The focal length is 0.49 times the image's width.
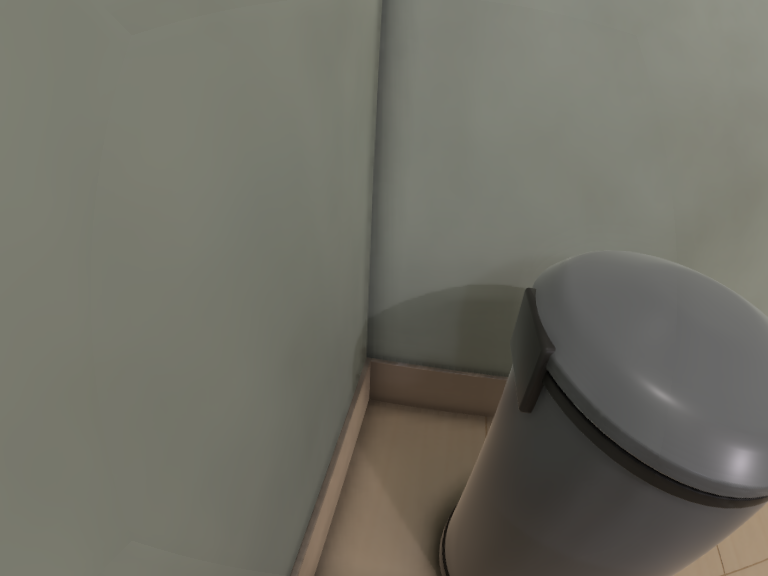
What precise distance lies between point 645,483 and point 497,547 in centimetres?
16.1

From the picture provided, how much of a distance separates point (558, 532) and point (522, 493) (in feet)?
0.122

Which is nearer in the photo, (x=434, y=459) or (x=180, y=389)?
(x=180, y=389)

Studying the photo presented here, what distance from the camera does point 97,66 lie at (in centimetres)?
6.4

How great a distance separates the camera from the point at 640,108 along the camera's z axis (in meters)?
0.329

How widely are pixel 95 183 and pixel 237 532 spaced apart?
0.199m

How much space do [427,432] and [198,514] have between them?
0.466 metres

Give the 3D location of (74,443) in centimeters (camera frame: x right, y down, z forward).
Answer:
(-8.6, 4.3, 7.3)

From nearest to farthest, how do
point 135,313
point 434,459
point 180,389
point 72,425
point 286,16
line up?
point 72,425 < point 135,313 < point 180,389 < point 286,16 < point 434,459

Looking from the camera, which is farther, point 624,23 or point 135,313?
point 624,23

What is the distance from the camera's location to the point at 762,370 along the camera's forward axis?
0.123 metres

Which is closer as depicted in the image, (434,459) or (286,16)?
(286,16)

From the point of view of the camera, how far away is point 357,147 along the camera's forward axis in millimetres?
343

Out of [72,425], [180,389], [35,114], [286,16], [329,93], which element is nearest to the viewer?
[35,114]

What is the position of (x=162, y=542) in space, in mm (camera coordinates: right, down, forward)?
(-90, 103, 108)

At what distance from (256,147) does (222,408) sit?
0.407 feet

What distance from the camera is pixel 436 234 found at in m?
0.460

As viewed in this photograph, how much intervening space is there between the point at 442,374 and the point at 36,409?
0.537 m

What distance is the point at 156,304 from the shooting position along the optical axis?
109 mm

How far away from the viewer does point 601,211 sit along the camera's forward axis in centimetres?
40.1

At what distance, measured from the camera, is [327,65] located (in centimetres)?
22.4

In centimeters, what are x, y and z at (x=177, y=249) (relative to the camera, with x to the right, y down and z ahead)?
(-7.3, -1.4, 11.7)

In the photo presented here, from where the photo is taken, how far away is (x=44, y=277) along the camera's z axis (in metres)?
0.063
